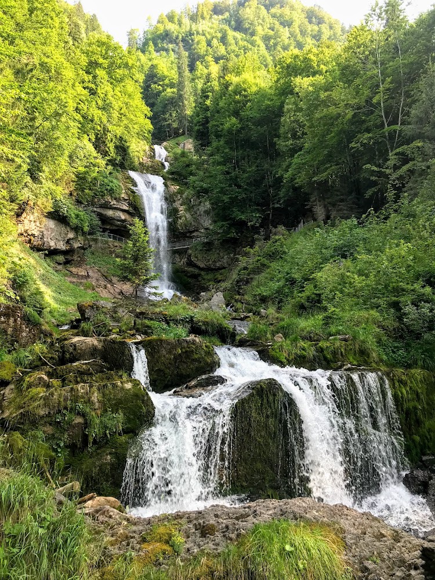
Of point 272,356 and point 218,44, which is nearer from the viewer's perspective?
point 272,356

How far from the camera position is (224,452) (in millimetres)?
6434

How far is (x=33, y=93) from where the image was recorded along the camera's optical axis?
1452 centimetres

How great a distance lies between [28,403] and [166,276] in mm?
19242

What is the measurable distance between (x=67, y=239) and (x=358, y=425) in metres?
18.9

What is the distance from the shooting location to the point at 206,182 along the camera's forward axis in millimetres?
27062

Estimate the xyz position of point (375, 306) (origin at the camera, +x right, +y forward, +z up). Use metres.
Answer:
(5.19, 10.07, -0.54)

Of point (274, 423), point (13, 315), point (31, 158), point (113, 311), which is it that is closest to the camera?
point (274, 423)

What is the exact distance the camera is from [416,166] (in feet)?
46.8

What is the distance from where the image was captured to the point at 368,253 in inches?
524

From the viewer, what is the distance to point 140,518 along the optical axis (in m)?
3.75

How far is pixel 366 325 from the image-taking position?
9.58 metres

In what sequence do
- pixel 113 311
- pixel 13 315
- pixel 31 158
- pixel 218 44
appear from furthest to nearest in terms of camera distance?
pixel 218 44, pixel 31 158, pixel 113 311, pixel 13 315

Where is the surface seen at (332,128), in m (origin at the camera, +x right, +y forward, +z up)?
(7.11, 18.95, 9.98)

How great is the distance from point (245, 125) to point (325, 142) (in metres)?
9.07

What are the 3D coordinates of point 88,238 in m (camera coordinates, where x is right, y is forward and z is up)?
(-9.09, 21.62, 3.66)

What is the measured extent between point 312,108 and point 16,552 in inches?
970

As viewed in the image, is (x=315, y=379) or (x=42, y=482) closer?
(x=42, y=482)

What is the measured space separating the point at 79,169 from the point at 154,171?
11590mm

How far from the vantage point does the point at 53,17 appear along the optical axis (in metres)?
18.2

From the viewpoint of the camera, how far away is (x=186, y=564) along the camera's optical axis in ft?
8.95

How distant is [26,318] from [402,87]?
21.8 m
